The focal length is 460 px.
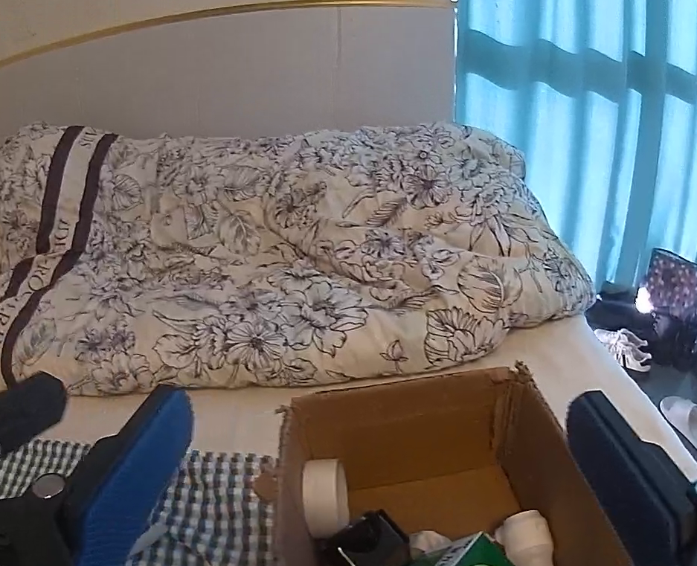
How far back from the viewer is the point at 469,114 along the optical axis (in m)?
1.302

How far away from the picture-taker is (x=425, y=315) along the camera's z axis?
60.4 cm

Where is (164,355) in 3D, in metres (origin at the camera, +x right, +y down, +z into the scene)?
(-0.256, 0.101, 0.597)

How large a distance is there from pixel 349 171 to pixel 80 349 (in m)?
0.550

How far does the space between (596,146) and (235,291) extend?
126.5 centimetres

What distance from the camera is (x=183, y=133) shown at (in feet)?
3.929

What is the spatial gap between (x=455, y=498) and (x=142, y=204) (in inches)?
33.53

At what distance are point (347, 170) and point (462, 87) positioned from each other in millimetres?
681

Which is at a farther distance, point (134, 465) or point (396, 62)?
point (396, 62)

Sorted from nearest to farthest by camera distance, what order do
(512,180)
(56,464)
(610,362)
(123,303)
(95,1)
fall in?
(56,464), (610,362), (123,303), (512,180), (95,1)

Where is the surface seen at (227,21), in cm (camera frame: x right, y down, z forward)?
(-34.1, -70.0, 107.0)

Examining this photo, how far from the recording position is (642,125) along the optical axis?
4.278 ft

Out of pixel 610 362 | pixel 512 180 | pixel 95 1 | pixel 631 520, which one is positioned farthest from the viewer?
pixel 95 1

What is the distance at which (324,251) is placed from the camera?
0.733 meters

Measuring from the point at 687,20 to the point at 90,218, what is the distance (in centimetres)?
194.0

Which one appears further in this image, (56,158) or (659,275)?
(659,275)

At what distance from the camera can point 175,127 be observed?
1188 millimetres

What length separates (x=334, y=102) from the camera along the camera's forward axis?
119.4cm

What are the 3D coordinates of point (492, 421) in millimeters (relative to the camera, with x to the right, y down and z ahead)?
(138, 136, 419)

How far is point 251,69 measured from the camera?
1.137 metres

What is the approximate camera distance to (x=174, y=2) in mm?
1038

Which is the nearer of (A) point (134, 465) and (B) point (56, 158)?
(A) point (134, 465)

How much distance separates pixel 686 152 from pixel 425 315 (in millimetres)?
1512
